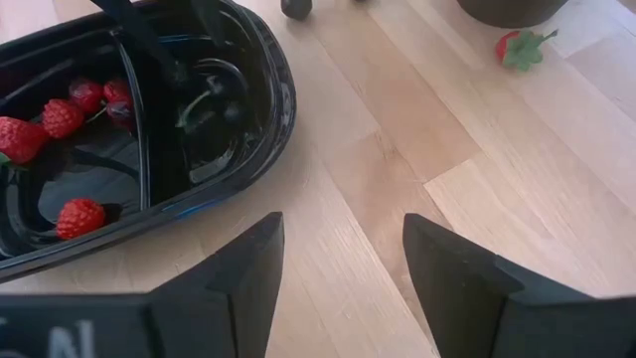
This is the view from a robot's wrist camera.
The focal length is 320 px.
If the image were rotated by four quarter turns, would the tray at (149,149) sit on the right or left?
left
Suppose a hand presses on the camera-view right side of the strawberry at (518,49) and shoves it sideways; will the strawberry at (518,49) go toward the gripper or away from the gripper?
toward the gripper
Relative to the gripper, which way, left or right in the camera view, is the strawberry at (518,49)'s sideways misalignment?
right
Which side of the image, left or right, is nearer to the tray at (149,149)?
left
